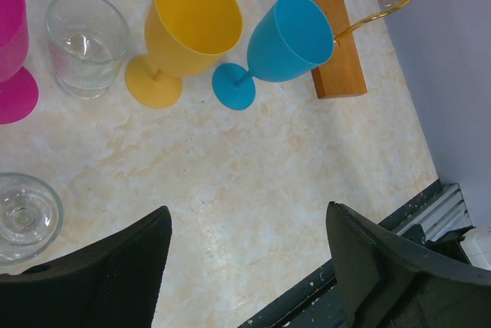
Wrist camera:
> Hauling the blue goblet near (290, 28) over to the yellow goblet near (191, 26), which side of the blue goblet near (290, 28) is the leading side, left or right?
left
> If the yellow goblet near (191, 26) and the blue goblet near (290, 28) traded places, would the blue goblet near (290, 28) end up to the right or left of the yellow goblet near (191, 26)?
left
